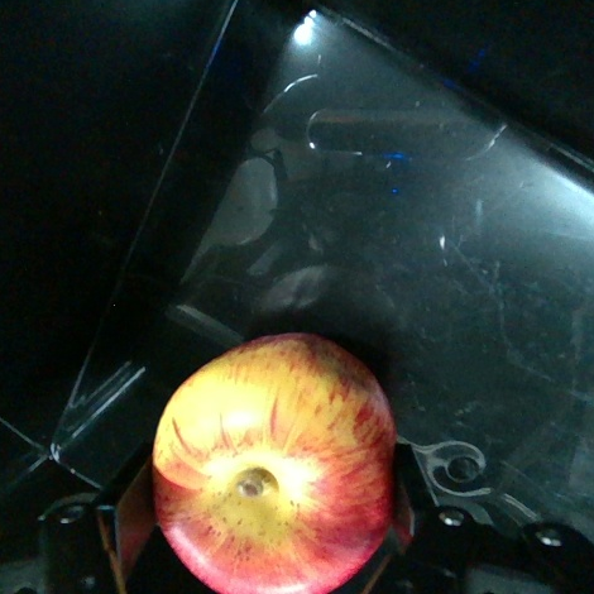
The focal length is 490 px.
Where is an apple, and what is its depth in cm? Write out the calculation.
Position in the image: (274, 442)
Edge pixels: (153, 463), (391, 463)
Span in the image = 391 - 153 = 238 px
Physical span ≈ 6.3 cm
Depth = focal length × physical span / span in the image = 490 × 6.3 / 238 = 13.0 cm
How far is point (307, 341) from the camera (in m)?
0.14
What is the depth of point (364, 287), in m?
0.17
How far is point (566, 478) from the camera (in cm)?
17.4
